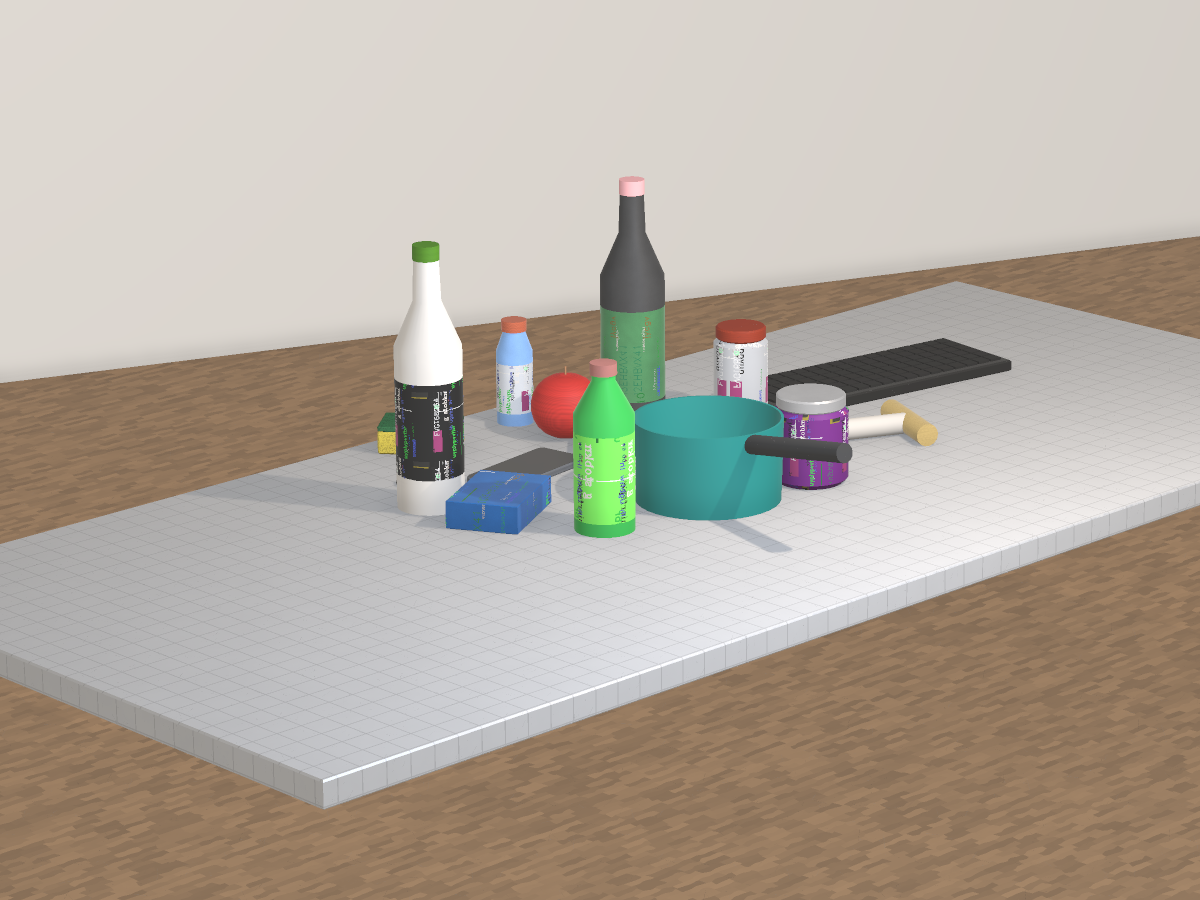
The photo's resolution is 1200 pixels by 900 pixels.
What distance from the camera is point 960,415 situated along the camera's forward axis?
5028mm

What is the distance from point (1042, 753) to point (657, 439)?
1513 millimetres

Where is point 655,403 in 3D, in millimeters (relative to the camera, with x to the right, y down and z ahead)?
(63, -53, 4757)

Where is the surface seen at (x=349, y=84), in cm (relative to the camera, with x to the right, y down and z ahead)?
(-47.3, -69.0, 795.3)

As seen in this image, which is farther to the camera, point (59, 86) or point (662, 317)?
point (59, 86)

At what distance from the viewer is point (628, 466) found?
4.585m

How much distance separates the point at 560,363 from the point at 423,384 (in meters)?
3.298

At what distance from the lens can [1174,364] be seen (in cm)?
523.0

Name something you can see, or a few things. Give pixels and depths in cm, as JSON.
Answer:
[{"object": "jar", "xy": [741, 360], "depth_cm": 493.7}, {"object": "bottle", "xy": [514, 374], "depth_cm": 498.2}]

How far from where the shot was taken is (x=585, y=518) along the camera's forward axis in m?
4.597

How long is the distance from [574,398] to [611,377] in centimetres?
34.8

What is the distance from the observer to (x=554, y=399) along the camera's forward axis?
16.115 ft

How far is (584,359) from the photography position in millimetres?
7951

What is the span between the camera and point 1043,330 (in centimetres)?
538.6

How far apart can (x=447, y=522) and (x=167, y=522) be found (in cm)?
31.3

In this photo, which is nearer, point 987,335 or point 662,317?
point 662,317

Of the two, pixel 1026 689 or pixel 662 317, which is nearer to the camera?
pixel 662 317

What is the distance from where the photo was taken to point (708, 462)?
4.629m
